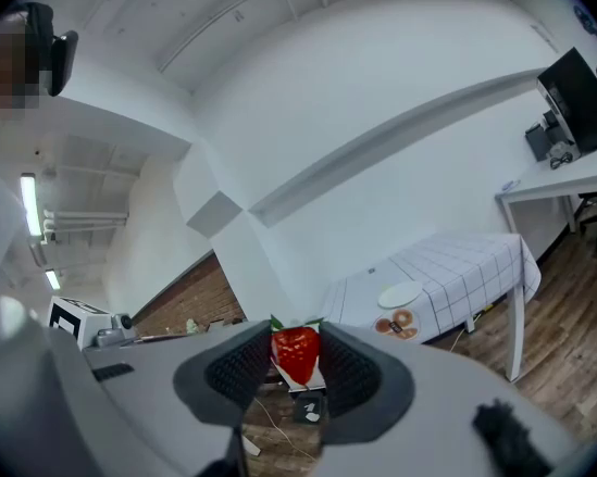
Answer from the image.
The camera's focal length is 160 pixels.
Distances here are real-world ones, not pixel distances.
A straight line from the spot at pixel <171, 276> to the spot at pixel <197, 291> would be 0.308m long.
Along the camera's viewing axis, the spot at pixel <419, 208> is 0.823m out.
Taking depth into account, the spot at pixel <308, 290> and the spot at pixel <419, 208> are 0.862m apart.
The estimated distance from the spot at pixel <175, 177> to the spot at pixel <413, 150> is 1.588m.
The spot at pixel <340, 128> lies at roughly 0.790m from the camera.
